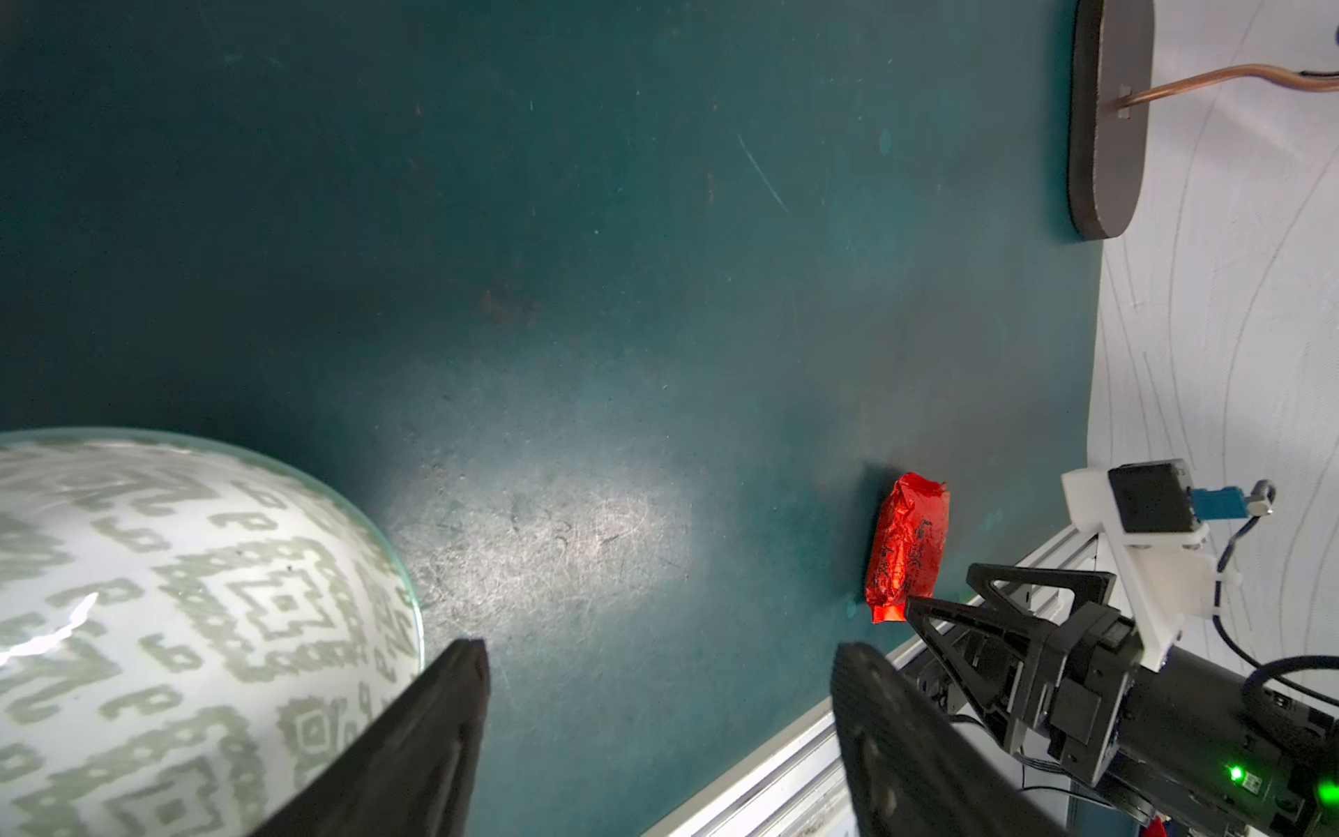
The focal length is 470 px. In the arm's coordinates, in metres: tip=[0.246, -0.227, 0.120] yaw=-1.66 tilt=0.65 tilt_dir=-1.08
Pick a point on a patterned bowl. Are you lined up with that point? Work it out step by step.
Patterned bowl: at (211, 626)
Spot straight below the gripper: (513, 509)
Gap right in the picture ≈ -0.089 m
Gap up in the picture ≈ -0.013 m
Picture right, in the arm's axes = (cos(yaw), sin(yaw)) = (cos(-1.66), sin(-1.66)) = (-0.089, -0.996)
Picture up, in the arm's axes = (-sin(yaw), cos(yaw)) = (0.996, -0.089)
Move = gap right × picture right + gap up × picture up = -0.089 × (-0.089, -0.996) + (-0.013) × (0.996, -0.089) = (-0.005, 0.090) m
Goal = tip + move = (0.246, -0.227) + (-0.005, 0.090) = (0.241, -0.137) m
Distance to move = √((-0.005)² + 0.090²) = 0.090 m
Lined up (within 0.02 m)? 0.090 ≥ 0.02, so no
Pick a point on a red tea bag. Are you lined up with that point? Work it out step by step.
Red tea bag: at (913, 515)
Spot straight below the gripper: (513, 509)
Gap right in the picture ≈ 0.241 m
Gap up in the picture ≈ -0.042 m
Picture right, in the arm's axes = (cos(yaw), sin(yaw)) = (cos(-1.66), sin(-1.66)) = (-0.089, -0.996)
Picture up, in the arm's axes = (-sin(yaw), cos(yaw)) = (0.996, -0.089)
Move = gap right × picture right + gap up × picture up = 0.241 × (-0.089, -0.996) + (-0.042) × (0.996, -0.089) = (-0.063, -0.236) m
Goal = tip + move = (0.246, -0.227) + (-0.063, -0.236) = (0.183, -0.463) m
Distance to move = √((-0.063)² + (-0.236)²) = 0.244 m
Lined up (within 0.02 m)? 0.244 ≥ 0.02, so no
